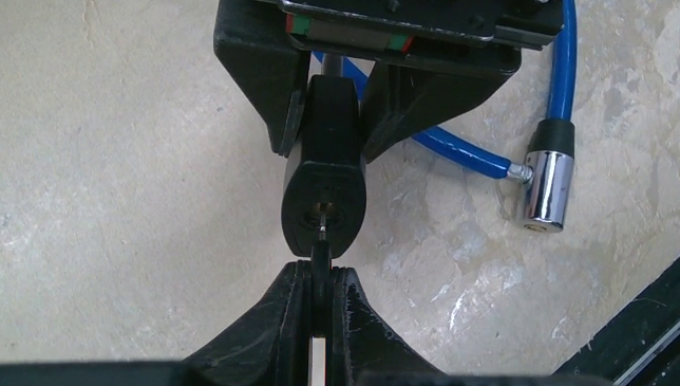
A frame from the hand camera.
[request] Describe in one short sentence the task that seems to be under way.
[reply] A robot seems to be putting a key into a lock or taking it out.
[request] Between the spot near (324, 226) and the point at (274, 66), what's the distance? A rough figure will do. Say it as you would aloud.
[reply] Seven centimetres.
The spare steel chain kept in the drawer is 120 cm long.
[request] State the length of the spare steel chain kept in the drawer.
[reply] 120 cm
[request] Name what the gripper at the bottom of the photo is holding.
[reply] a key with a black head
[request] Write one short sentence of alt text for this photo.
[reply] A gripper holds a key at the keyhole of a black lock, with a blue cable lock lying on a pale surface nearby.
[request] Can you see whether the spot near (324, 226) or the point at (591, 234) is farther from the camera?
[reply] The point at (591, 234).
